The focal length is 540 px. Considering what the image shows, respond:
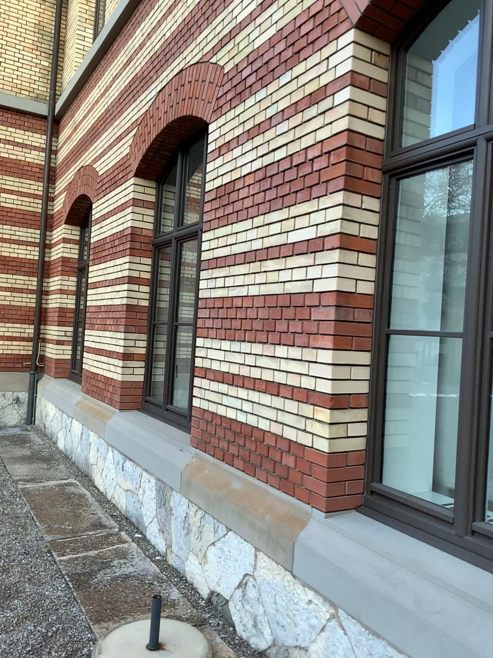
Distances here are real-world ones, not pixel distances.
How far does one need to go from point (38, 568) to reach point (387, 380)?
267 centimetres

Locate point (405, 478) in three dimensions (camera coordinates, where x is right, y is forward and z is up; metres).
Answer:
(0.87, 2.97, -0.85)

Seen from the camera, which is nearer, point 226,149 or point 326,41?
point 326,41

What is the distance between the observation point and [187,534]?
12.1ft

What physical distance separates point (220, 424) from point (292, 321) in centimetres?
103

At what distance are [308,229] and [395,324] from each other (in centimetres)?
69

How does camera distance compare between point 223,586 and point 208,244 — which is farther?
point 208,244

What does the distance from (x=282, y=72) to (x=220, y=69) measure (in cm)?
89

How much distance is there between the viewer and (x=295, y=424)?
9.37 feet

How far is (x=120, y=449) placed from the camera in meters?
4.80

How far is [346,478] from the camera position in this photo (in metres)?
2.62

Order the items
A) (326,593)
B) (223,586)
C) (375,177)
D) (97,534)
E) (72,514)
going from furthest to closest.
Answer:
(72,514) > (97,534) > (223,586) > (375,177) > (326,593)

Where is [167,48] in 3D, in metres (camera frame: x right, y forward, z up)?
(-0.70, 4.87, 2.44)

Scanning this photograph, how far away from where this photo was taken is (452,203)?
10.2 feet

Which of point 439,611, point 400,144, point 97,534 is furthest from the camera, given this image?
point 97,534

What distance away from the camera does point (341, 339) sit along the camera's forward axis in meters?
2.67

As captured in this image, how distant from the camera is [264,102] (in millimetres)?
3291

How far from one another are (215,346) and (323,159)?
1458 mm

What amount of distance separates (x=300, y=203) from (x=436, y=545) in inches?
69.1

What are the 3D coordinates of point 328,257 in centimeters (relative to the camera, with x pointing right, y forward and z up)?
(41, 270, 32)

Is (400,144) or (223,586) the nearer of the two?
(400,144)

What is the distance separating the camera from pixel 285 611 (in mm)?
2633

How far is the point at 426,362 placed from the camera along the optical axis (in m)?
2.97
